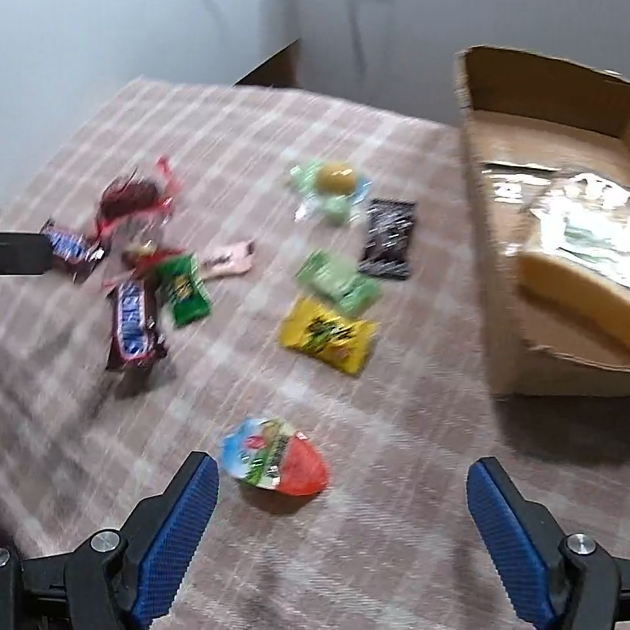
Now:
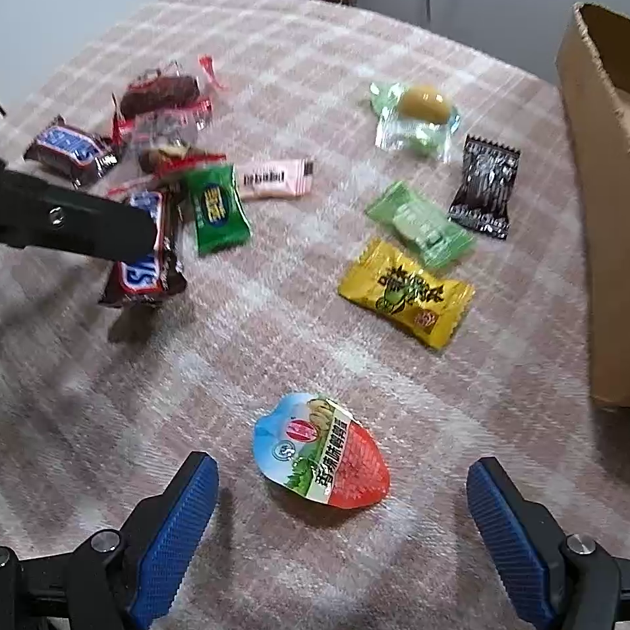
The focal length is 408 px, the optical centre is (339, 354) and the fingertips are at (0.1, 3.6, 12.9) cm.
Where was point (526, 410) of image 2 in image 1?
[434, 410]
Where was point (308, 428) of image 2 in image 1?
[260, 440]
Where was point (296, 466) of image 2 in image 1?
[252, 466]
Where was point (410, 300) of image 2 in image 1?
[328, 340]
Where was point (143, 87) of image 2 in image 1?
[115, 194]
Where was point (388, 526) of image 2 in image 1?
[331, 509]
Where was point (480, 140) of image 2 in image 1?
[381, 201]
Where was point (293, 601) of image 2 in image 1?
[268, 576]
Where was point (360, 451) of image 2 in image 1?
[300, 454]
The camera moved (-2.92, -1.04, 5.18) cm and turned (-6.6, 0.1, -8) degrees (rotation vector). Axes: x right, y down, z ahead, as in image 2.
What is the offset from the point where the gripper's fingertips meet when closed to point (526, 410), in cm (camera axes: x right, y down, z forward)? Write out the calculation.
Same point in image 1: (434, 410)
Lens distortion: too large to triangulate
Depth ≈ 14.3 cm
Right of the camera ≈ 7.1 cm
Down from the camera ≈ 2.1 cm
Offset = (right, down, depth) − fingertips = (7.1, 2.1, 14.3) − (0.1, 3.6, 12.9) = (7.0, -1.5, 1.4) cm
Is that point where the fingertips would close? no
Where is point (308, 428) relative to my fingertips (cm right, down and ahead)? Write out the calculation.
Same point in image 1: (260, 440)
Lens distortion: small
With the camera's turn undone = (260, 440) rotated by (6.6, -0.1, 8) degrees = (253, 380)
Shift in x = 253 − 308 = -55 px
Pixels from centre = 253 − 339 = -86 px
Depth = (focal length × move right − pixels from centre × move ahead) / shift = (408 × (-2.92) − (-86) × 5.18) / (-55) = (-1191.36 − (-445.48)) / (-55) = -745.88 / (-55) = 13.6 cm
Right of the camera = (x − centre x) × depth / focal length = (308 − 339) × 13.6 / 408 = -1.0 cm
Down from the camera = (y − centre y) × depth / focal length = (428 − 354) × 13.6 / 408 = 2.5 cm
Offset = (right, down, depth) − fingertips = (-1.0, 2.5, 13.6) − (0.1, 3.6, 12.9) = (-1.1, -1.1, 0.7) cm
Is that point where the fingertips would close? maybe
